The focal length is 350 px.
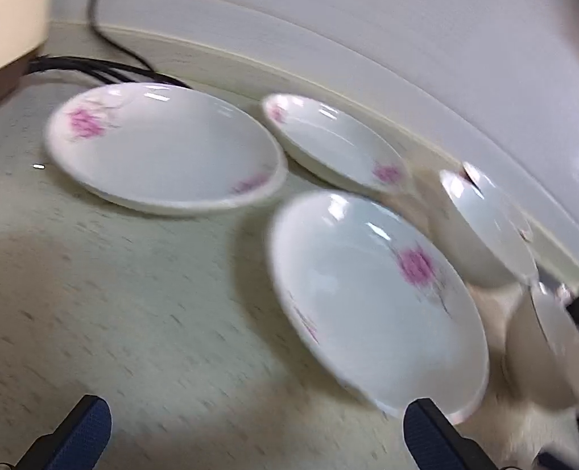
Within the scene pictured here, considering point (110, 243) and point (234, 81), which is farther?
point (234, 81)

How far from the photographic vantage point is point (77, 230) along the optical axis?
14.8cm

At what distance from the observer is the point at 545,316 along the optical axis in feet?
0.706

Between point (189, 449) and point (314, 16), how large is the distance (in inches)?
14.44

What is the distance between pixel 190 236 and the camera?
0.579 feet

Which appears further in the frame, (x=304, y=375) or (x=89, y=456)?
(x=304, y=375)

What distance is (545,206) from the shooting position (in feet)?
1.478

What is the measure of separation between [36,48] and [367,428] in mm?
332

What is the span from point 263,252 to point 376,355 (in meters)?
0.082

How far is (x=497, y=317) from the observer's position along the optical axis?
26.7 centimetres

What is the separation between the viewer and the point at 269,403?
5.16 inches

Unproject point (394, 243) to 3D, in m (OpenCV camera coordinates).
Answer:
(0.075, 0.004, 0.243)

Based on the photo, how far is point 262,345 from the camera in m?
0.149

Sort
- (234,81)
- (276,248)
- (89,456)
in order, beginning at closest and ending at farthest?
1. (89,456)
2. (276,248)
3. (234,81)

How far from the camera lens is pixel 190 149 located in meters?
0.233

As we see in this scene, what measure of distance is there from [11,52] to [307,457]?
0.291m

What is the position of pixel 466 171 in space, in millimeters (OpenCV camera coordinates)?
(181, -71, 326)

